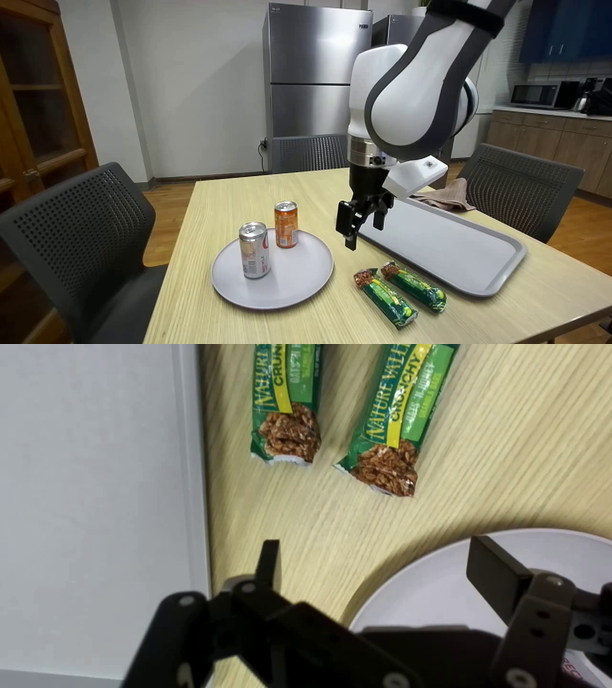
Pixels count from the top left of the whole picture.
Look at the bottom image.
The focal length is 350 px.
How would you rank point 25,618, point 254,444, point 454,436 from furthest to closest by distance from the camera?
point 25,618
point 454,436
point 254,444

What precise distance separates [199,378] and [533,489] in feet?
0.759

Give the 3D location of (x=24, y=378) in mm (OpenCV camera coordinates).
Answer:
(-183, -86, 224)

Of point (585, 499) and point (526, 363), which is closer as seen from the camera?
point (526, 363)

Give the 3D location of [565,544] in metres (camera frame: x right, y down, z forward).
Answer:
(0.180, 0.023, 0.245)

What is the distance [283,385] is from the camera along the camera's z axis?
0.195 meters

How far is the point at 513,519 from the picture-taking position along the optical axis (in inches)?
9.83

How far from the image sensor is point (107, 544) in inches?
10.57

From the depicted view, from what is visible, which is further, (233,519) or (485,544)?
(233,519)

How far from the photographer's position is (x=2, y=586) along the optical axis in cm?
28.9

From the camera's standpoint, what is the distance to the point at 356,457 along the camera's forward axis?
0.709 ft

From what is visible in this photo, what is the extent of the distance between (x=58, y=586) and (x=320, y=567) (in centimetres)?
21.5

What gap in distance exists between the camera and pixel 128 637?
304mm

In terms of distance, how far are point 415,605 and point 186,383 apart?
228 millimetres

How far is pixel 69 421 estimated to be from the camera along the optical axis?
0.766 ft

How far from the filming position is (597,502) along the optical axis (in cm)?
24.3

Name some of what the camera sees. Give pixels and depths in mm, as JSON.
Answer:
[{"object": "round plate", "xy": [416, 592], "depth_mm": 270}, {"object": "grey tray", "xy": [96, 487], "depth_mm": 251}]

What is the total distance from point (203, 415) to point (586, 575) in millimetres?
299
